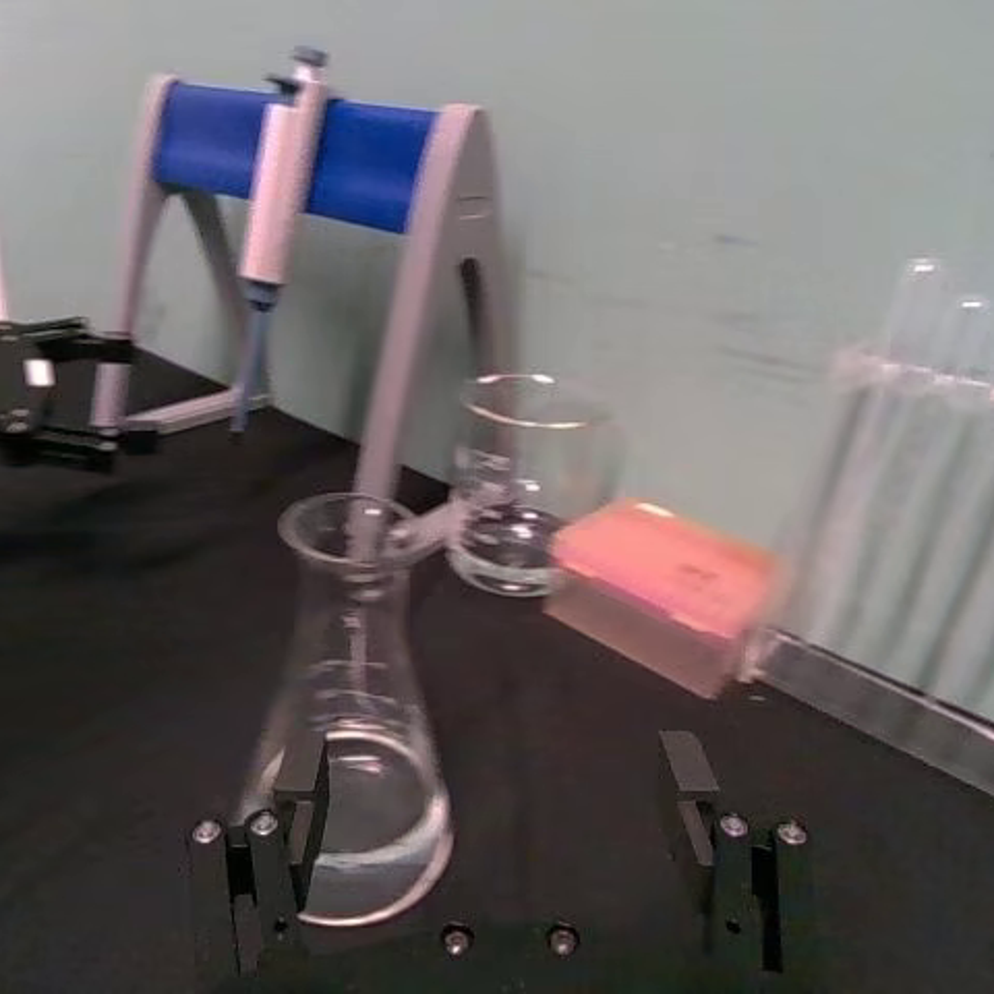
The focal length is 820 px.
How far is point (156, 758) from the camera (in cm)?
36.2
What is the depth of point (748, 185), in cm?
43.8
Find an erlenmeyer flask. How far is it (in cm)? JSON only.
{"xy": [351, 692], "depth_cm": 27.7}
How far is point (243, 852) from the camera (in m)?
0.14
